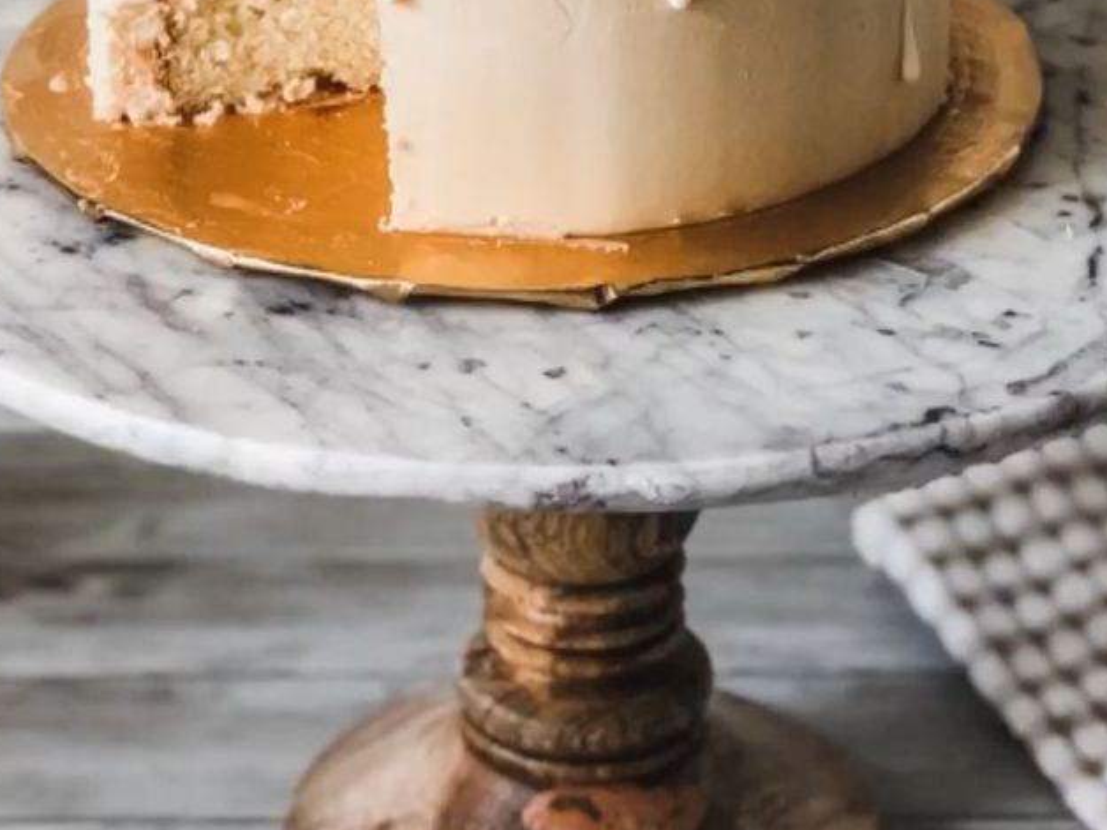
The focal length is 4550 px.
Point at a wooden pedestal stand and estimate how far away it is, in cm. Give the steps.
Pixel: (582, 811)
Edges: (297, 797), (876, 825)
Span in pixels = √((876 − 297)² + (825 − 797)²) = 580 px
Actual span ≈ 10.7 cm
Depth = focal length × actual span ÷ span in pixels = 4550 × 10.7 ÷ 580 = 83.9 cm
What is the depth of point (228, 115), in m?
0.797
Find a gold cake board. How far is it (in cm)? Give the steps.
Pixel: (344, 184)
Edges: (13, 138), (998, 175)
Span in pixels = √((998 − 13)² + (175 − 138)²) = 986 px
Actual span ≈ 16.5 cm
Depth = focal length × actual span ÷ span in pixels = 4550 × 16.5 ÷ 986 = 76.1 cm
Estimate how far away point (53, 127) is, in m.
0.785
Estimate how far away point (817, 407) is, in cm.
70.0
